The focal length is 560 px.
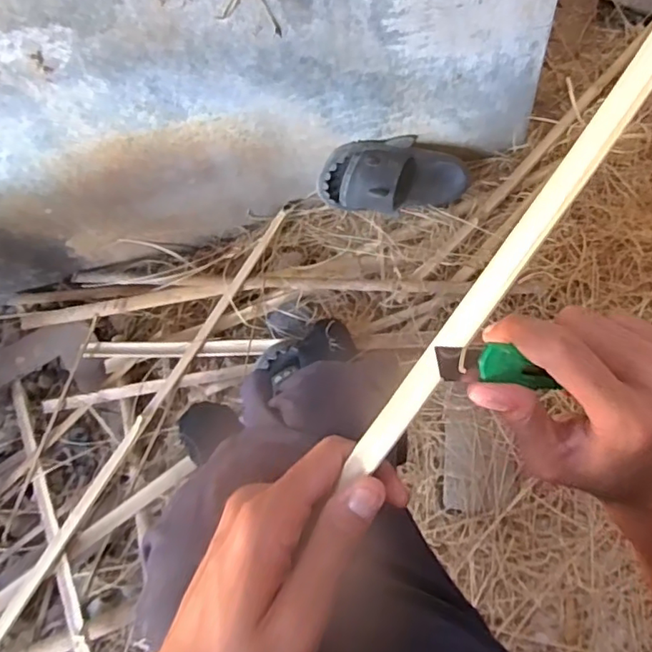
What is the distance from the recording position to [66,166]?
0.882 meters

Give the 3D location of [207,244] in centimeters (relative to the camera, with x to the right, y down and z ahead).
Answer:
(-22.9, -17.3, 114.1)

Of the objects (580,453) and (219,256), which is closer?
(580,453)

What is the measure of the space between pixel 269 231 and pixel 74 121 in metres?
0.382

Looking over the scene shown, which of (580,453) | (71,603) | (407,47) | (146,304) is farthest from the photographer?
(146,304)

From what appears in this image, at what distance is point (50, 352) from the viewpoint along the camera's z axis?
44.32 inches

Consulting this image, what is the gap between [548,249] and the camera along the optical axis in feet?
3.163

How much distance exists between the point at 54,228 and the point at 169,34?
477mm

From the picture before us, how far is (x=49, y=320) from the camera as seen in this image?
1143 millimetres

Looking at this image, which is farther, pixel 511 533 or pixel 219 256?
pixel 219 256

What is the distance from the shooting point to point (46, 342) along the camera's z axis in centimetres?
112.9

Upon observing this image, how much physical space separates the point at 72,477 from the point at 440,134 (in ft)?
2.842

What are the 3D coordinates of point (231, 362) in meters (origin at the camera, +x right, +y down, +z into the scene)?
(-0.166, 0.052, 1.090)

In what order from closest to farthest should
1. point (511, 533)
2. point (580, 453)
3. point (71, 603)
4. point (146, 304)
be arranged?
point (580, 453)
point (511, 533)
point (71, 603)
point (146, 304)

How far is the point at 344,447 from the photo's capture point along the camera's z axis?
0.307 metres

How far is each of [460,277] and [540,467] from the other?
72.8 cm

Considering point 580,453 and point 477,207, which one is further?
point 477,207

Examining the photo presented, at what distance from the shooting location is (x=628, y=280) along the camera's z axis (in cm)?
89.7

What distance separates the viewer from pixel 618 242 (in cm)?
91.4

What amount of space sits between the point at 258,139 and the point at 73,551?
689 millimetres

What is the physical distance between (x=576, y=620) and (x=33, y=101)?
40.35 inches

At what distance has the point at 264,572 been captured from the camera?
0.918 feet

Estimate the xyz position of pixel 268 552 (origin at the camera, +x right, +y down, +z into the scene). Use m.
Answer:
(-0.023, 0.097, 0.282)
